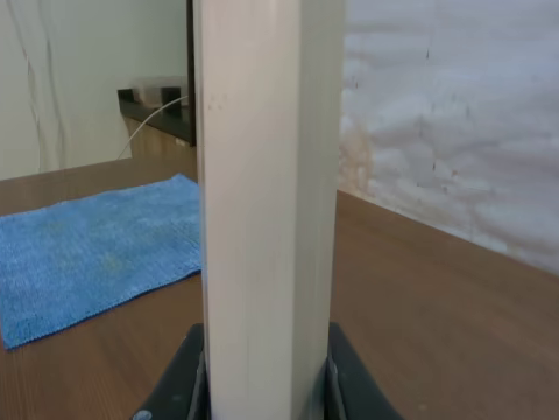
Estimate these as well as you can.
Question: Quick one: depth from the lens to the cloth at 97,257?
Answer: 17.0in.

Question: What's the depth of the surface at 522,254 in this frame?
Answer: 17.3in.

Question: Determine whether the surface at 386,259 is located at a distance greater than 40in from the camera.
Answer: No.

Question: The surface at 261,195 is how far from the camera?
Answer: 2.6in.

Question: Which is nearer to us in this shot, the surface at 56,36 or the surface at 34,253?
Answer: The surface at 34,253.

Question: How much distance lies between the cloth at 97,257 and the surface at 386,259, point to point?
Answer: 13.1in.

